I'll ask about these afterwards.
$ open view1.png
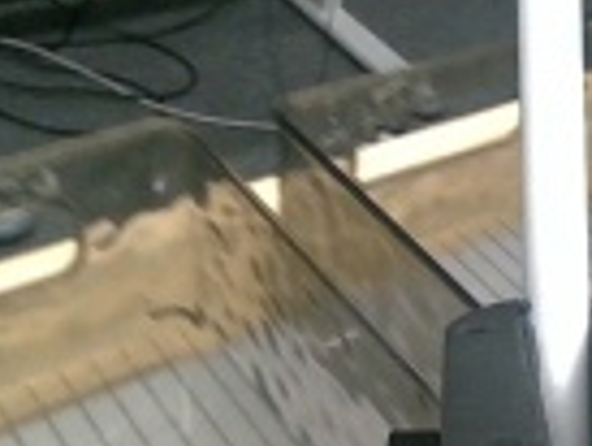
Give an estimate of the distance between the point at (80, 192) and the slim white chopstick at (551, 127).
Somewhere around 0.208 meters.
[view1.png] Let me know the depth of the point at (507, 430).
Somewhere near 0.080 meters.
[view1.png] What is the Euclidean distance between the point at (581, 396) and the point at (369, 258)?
Somewhere around 0.182 meters.
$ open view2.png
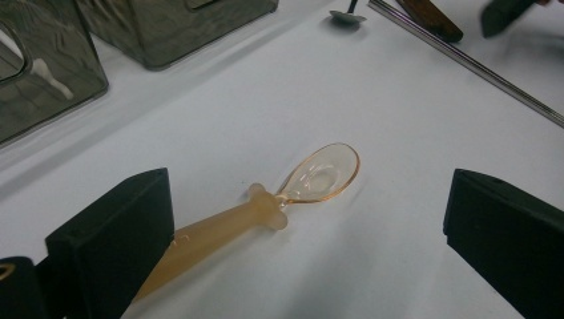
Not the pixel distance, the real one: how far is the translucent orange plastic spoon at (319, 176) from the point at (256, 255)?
I'd say 0.059 meters.
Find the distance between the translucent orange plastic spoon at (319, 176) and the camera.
Maybe 0.167 meters.
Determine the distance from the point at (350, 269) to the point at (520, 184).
0.136 meters
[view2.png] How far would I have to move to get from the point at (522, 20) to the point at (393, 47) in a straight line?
Just about 0.210 meters.
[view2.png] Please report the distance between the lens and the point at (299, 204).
About 0.154 meters.
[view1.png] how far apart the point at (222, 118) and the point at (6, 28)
About 0.435 meters.
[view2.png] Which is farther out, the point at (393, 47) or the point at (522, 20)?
The point at (522, 20) lies farther out.
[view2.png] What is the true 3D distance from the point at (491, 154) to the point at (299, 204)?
About 0.144 meters.
